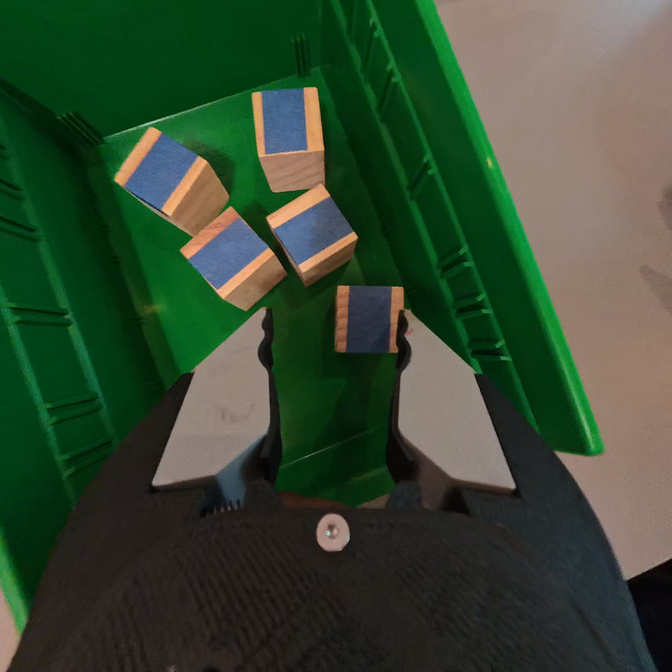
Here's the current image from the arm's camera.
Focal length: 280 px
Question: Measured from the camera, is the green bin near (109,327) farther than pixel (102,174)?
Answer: no

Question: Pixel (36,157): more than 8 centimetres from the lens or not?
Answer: yes

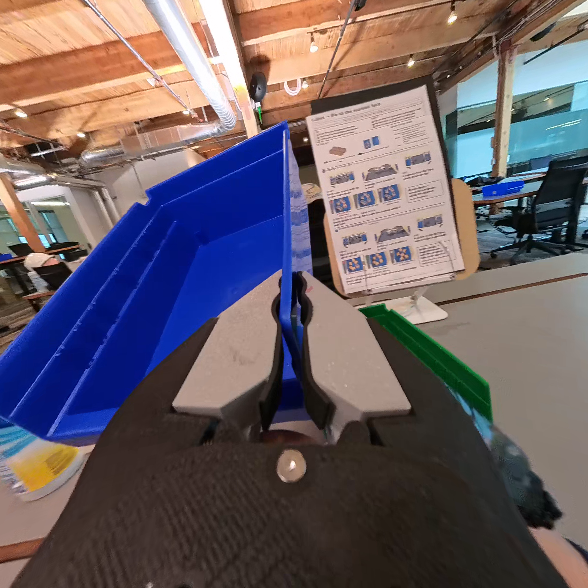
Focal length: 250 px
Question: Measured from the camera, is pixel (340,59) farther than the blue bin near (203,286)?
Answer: yes

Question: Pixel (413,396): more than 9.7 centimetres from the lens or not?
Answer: no

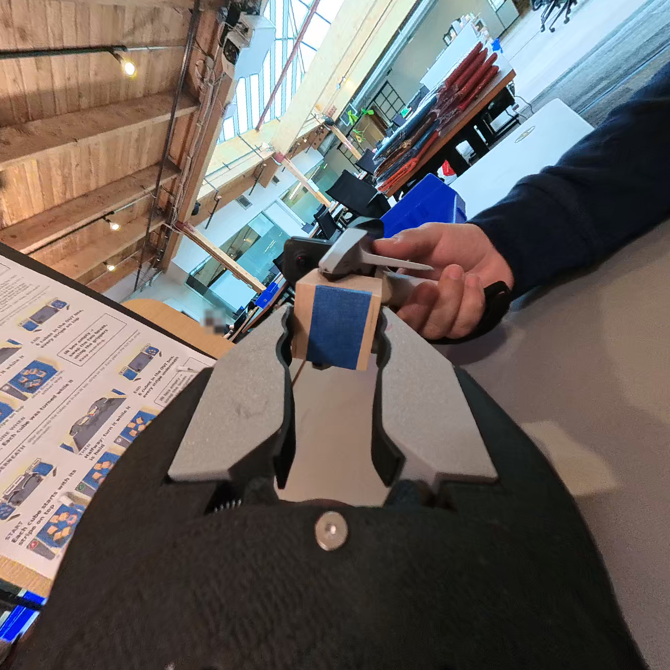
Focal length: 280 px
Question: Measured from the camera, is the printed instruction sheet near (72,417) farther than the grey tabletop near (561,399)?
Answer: yes

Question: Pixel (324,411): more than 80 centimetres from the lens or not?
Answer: no

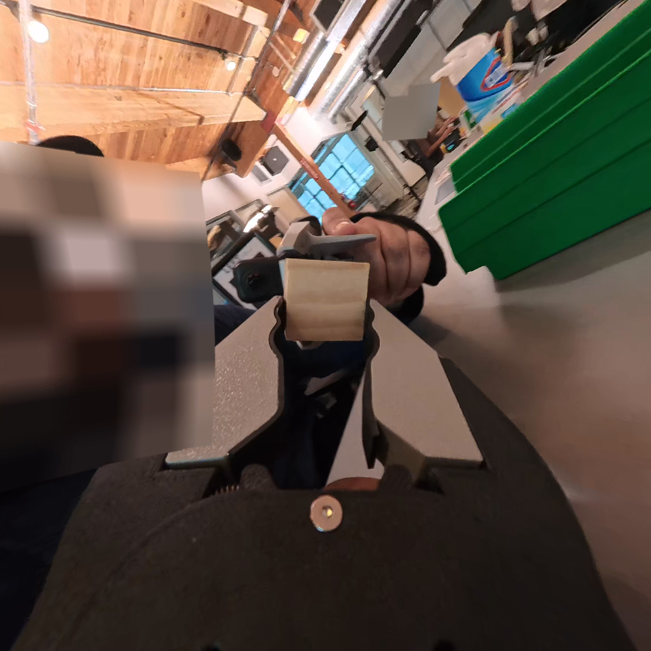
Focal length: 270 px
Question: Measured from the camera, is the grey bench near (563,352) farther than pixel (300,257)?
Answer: yes

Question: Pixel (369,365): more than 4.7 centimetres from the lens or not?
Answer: yes

